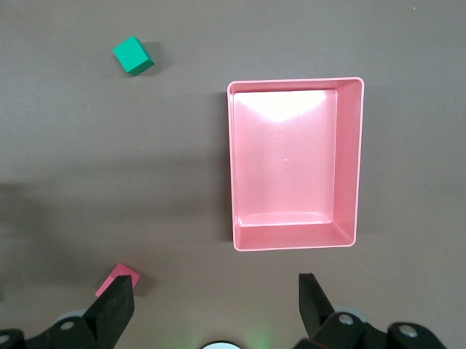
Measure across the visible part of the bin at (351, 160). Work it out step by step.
Physical size ≈ 32.7 cm
Edges: (295, 80), (300, 248)
Size in the image = √((300 − 295)² + (248 − 80)²) = 168 px
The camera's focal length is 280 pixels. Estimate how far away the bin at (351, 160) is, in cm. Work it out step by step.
Depth = focal length × physical size / size in the image = 280 × 32.7 / 168 = 54.5 cm
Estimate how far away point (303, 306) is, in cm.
13.9
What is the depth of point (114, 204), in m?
0.638
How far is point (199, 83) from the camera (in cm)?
58.4
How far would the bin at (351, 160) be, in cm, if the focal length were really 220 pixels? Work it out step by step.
Depth = focal length × physical size / size in the image = 220 × 32.7 / 168 = 42.8 cm
